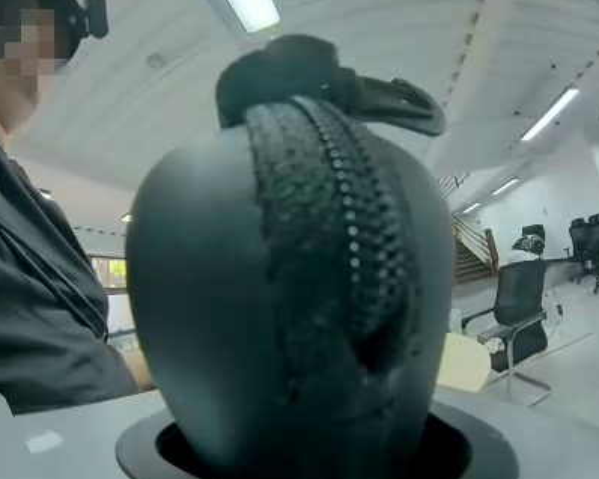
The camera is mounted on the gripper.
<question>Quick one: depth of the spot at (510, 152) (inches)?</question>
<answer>I'd estimate 138.9 inches.</answer>
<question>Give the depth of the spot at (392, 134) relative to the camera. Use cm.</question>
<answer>It's roughly 288.5 centimeters from the lens.</answer>
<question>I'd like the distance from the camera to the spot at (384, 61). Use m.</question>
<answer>1.699 meters, roughly.</answer>
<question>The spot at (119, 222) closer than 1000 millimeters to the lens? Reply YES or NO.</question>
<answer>NO.</answer>
